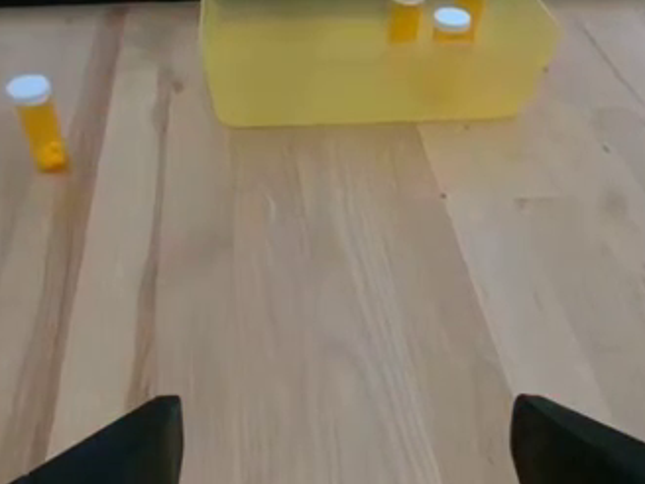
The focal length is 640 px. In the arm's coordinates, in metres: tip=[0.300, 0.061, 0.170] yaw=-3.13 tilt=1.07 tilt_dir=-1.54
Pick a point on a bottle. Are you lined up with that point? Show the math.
Bottle: at (30, 93)
Where the gripper would land if lowered straight down: below the picture
Offset right in the picture ≈ -0.176 m
Offset up in the picture ≈ 0.305 m
Picture right, in the arm's axes = (cos(yaw), sin(yaw)) = (cos(-3.13), sin(-3.13)) = (-1.000, -0.012)
Picture up, in the arm's axes = (-sin(yaw), cos(yaw)) = (0.012, -1.000)
Move = offset right · picture right + offset up · picture up = -0.176 · (-1.000, -0.012) + 0.305 · (0.012, -1.000) = (0.180, -0.303) m
Goal = tip + move = (0.300, 0.061) + (0.180, -0.303) = (0.480, -0.242) m
Distance to move = √(0.180² + (-0.303)²) = 0.352 m
Lined up (within 0.02 m)? 0.352 ≥ 0.02, so no
